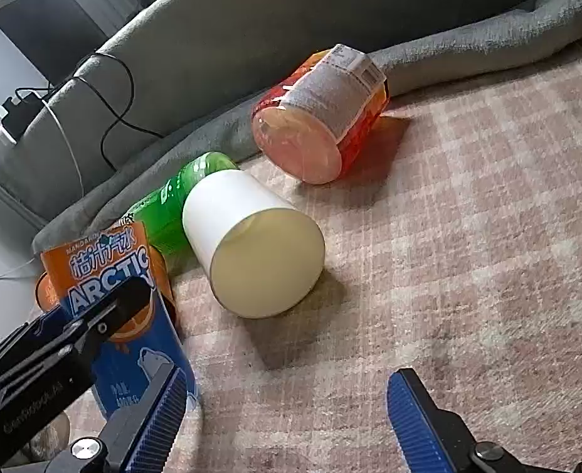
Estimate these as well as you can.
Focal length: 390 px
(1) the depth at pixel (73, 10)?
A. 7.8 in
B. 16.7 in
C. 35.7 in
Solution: C.
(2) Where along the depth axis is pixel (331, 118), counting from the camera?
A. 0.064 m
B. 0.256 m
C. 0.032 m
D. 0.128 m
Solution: B.
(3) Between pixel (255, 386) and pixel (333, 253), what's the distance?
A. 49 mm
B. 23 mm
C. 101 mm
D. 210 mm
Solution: C.
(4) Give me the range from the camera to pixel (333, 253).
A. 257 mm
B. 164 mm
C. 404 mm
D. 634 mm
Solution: A.
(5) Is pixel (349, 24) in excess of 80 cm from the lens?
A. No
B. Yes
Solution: A.
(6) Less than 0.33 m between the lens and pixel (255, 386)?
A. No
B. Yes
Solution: B.
